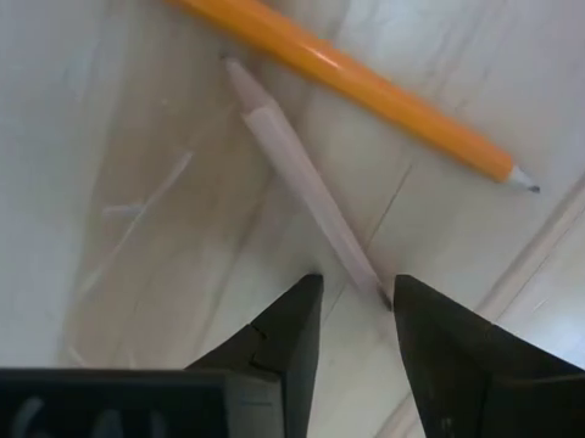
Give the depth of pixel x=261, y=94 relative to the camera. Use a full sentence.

The camera is separated from pixel x=261, y=94 by 7.5 centimeters.

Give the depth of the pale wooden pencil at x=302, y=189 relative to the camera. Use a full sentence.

The camera is separated from the pale wooden pencil at x=302, y=189 by 8.6 centimeters.

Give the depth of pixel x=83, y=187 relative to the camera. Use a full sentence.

The camera is separated from pixel x=83, y=187 by 8.1 centimeters.

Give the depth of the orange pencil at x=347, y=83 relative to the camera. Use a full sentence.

The camera is separated from the orange pencil at x=347, y=83 by 7.2 centimeters.

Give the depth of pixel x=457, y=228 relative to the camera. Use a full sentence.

The camera is separated from pixel x=457, y=228 by 9.5 centimeters.

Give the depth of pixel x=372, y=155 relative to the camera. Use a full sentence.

The camera is separated from pixel x=372, y=155 by 8.3 centimeters.

